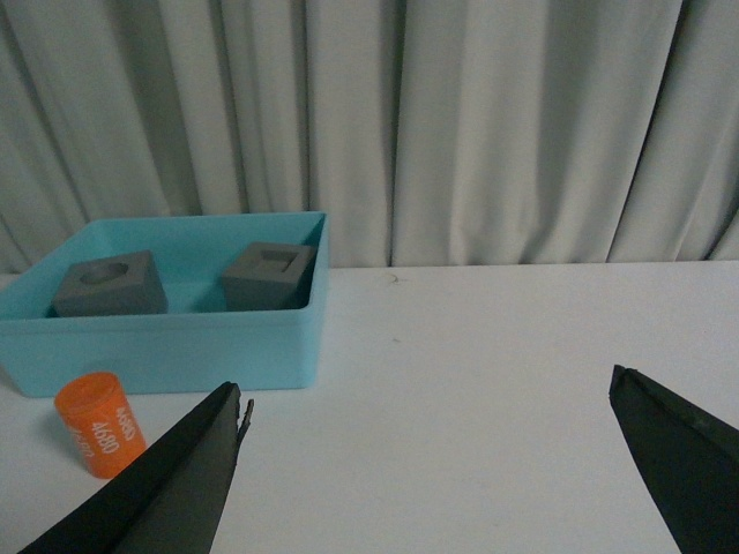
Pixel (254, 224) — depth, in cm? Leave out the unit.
61.7
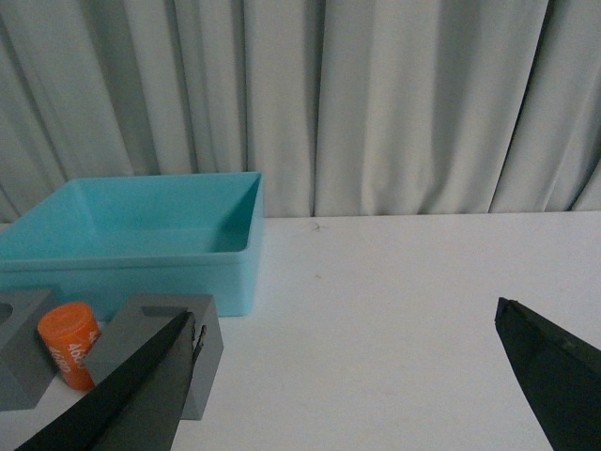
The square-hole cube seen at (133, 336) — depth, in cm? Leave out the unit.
34.1
